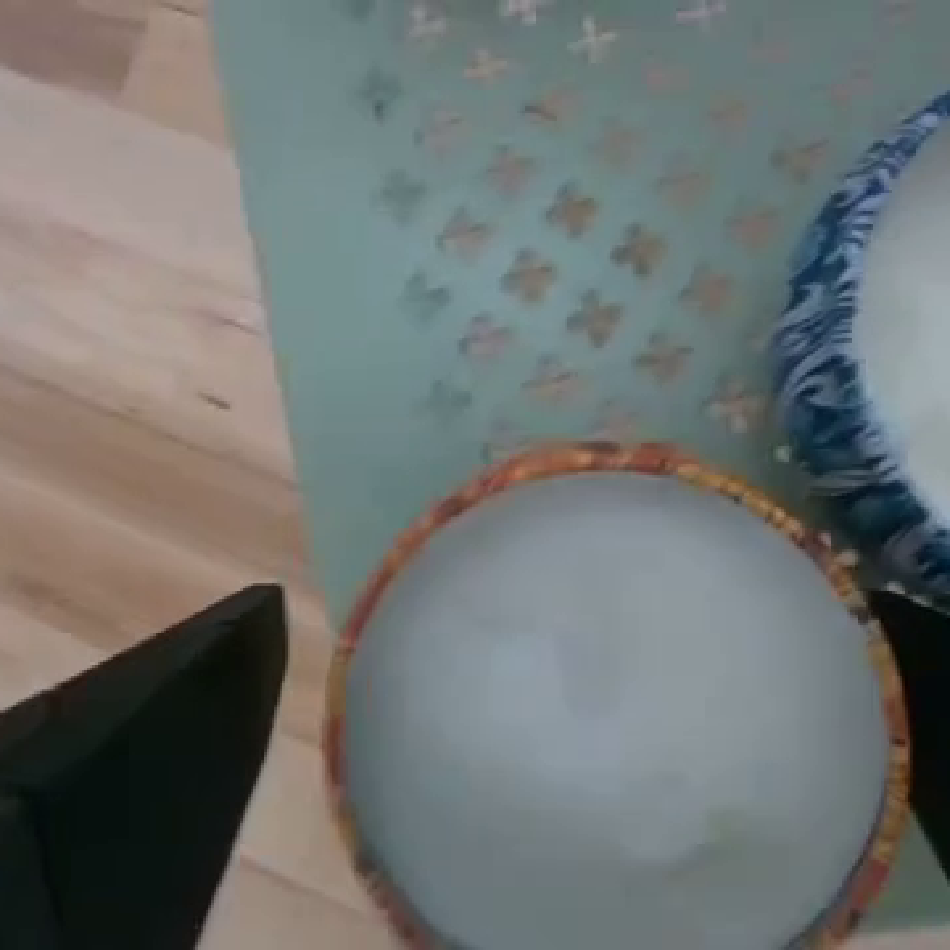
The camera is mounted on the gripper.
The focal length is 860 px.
i need the depth for the orange-rimmed candle at [613, 700] 11 cm
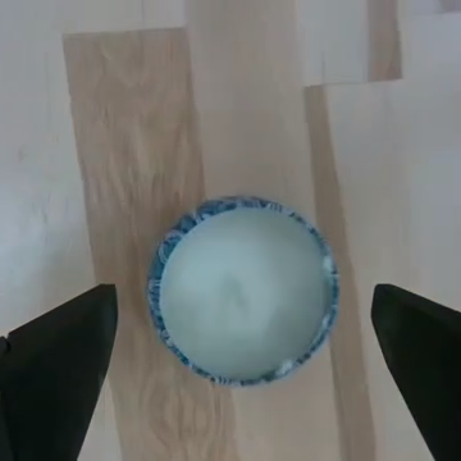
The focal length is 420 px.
i need the depth for the blue-patterned tealight 13 cm
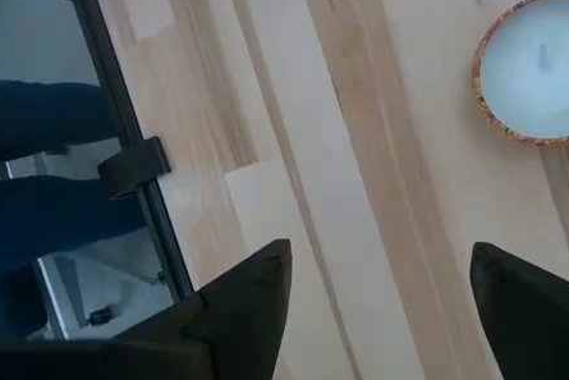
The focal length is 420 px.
i need the depth for the black frame rail 29 cm
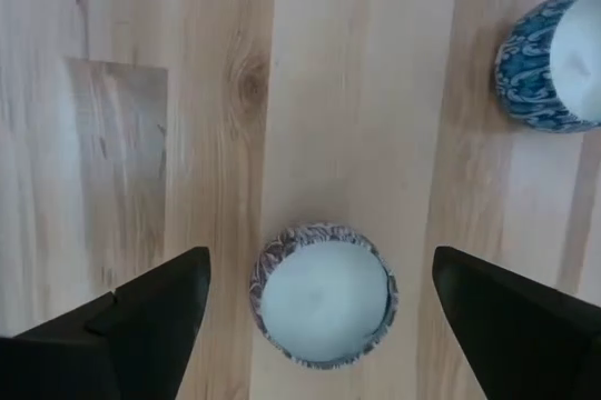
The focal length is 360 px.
i need the depth for the blue-patterned tealight candle at [592, 61] 16 cm
